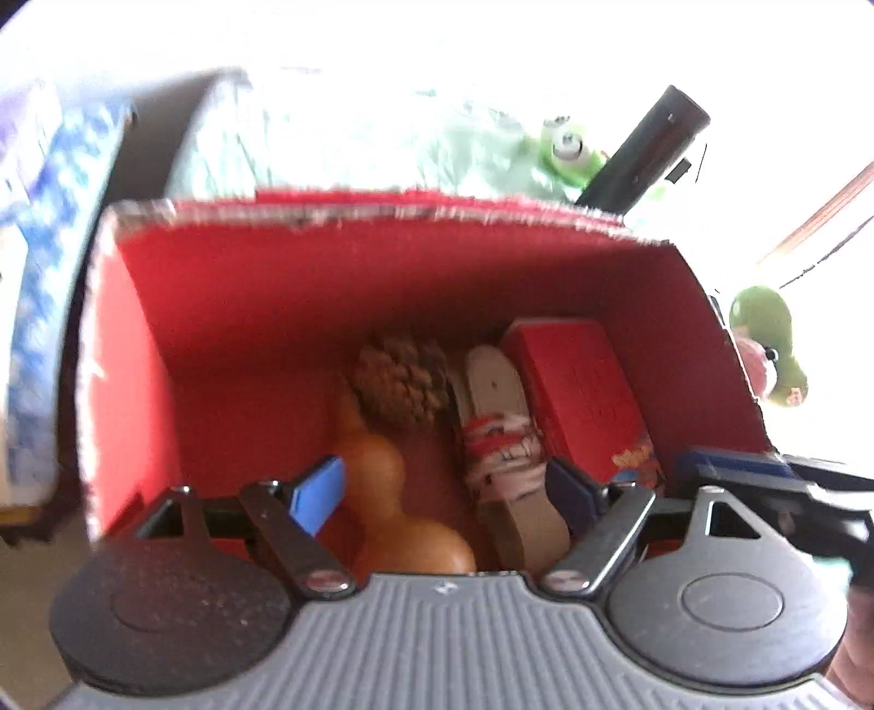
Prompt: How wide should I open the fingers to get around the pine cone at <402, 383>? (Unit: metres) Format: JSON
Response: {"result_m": 0.054}

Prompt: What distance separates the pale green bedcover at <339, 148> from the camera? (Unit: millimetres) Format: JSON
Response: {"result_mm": 332}

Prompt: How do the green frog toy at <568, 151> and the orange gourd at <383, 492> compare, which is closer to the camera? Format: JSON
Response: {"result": "orange gourd"}

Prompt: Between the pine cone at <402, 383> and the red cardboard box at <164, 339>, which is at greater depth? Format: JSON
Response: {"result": "pine cone"}

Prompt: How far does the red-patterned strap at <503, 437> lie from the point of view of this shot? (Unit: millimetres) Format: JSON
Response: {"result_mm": 220}

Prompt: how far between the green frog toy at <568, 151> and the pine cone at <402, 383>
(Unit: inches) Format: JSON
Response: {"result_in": 14.8}

